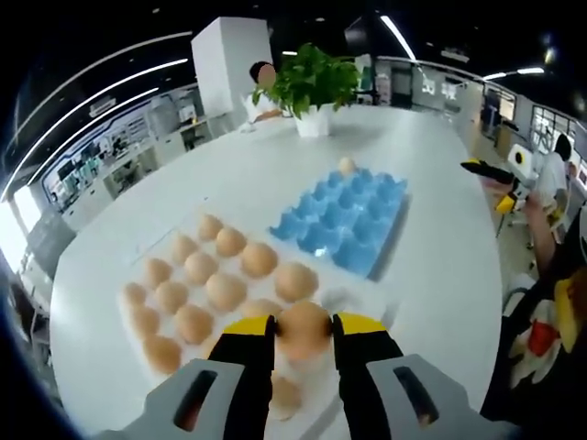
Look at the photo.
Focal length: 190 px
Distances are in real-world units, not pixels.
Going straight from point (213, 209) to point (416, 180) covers 45.9 centimetres.
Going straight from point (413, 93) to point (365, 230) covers 678.7 centimetres.
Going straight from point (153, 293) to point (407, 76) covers 708.0 centimetres.
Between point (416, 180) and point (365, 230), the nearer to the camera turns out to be point (365, 230).
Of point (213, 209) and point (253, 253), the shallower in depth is point (253, 253).
